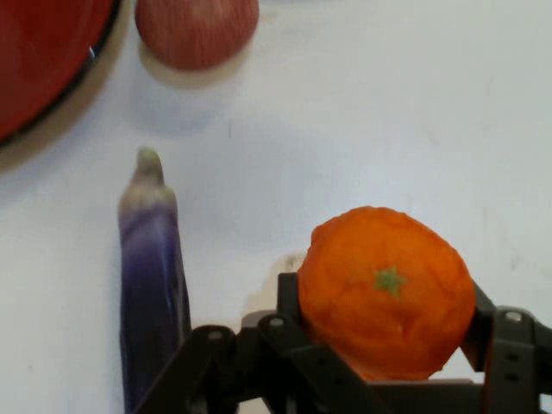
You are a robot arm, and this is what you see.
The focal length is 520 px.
Point x=447, y=106 has a depth from the camera of 304 millimetres.
When point x=386, y=60 and the round orange at x=387, y=292 are compared by camera distance, the farther is point x=386, y=60.
The depth of the smooth purple eggplant at x=152, y=276 is 260 millimetres.
